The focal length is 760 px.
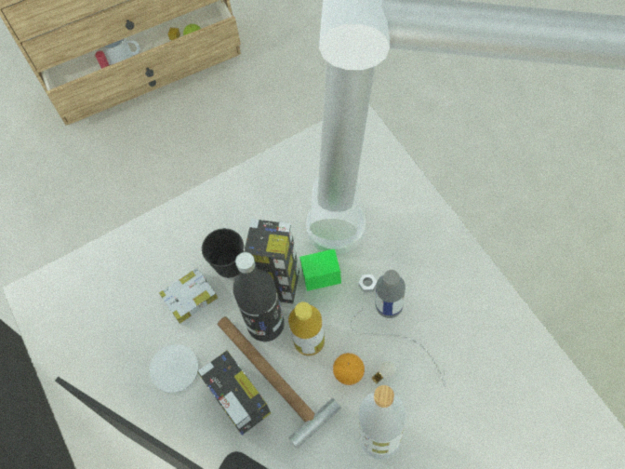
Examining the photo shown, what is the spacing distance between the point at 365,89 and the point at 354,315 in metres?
0.533

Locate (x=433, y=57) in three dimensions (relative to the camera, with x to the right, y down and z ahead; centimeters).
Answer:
(41.0, -59.9, 259.8)

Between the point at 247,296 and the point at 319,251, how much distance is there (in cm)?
30.2

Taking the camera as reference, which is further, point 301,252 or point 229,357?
point 301,252

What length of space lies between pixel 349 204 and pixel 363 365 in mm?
305

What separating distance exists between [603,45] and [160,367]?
3.190ft

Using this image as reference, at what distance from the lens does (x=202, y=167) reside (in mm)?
2454

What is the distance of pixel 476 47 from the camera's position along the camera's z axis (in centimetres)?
103.7

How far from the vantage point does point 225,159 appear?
8.082 feet

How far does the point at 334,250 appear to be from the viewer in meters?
1.519

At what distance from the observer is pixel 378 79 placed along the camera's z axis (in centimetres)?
257.0

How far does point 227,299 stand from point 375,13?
744 millimetres

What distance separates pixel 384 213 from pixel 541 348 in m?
0.413

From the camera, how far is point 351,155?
1.295 metres

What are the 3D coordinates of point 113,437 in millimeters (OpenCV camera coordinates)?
(-379, 389, 1438)

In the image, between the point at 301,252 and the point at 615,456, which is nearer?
the point at 615,456

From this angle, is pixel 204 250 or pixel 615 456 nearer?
pixel 615 456

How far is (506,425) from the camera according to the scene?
1409 millimetres

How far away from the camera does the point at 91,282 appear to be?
5.213 ft

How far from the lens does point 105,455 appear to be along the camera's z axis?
4.670 ft

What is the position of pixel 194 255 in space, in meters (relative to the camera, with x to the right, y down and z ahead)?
(-0.249, 0.044, 1.603)
